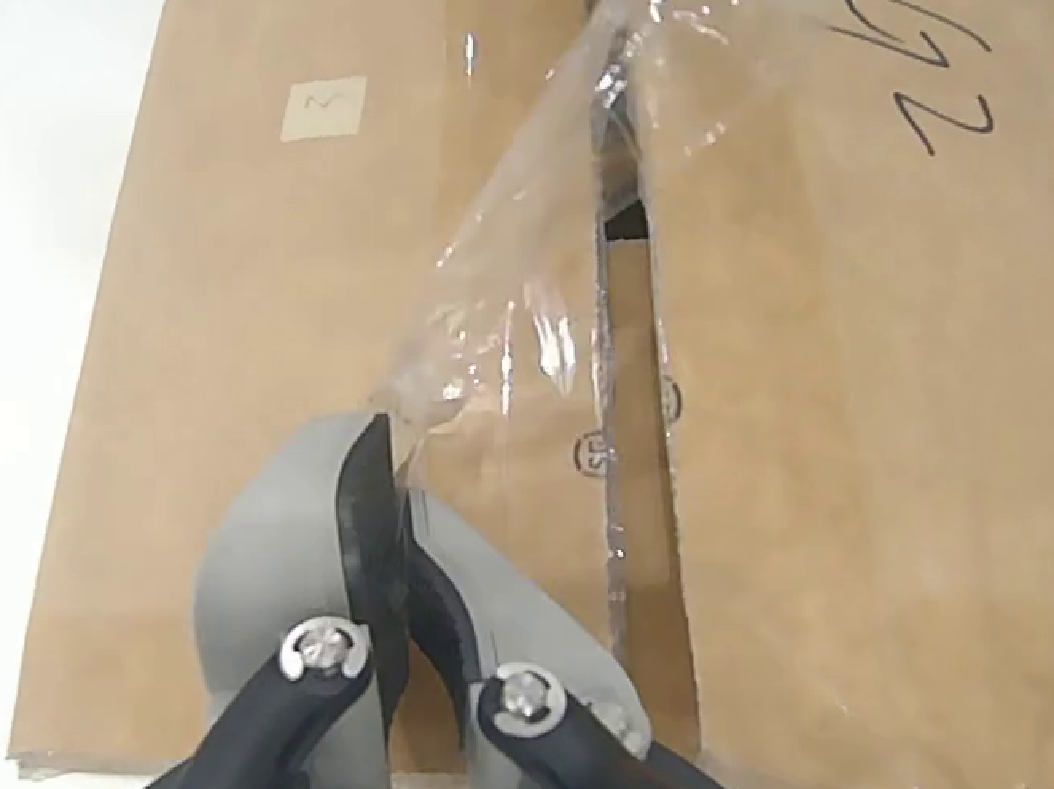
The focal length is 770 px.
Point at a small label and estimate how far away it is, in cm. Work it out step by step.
Pixel: (320, 107)
Edge pixels: (285, 111), (363, 105)
Apparent size = √((363 - 285)² + (111 - 105)²) = 78 px
Actual size ≈ 1.9 cm
Distance from the camera = focal length × actual size / apparent size = 770 × 1.9 / 78 = 18.8 cm
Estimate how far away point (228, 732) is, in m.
0.08
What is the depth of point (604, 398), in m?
0.14
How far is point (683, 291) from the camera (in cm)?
14.2
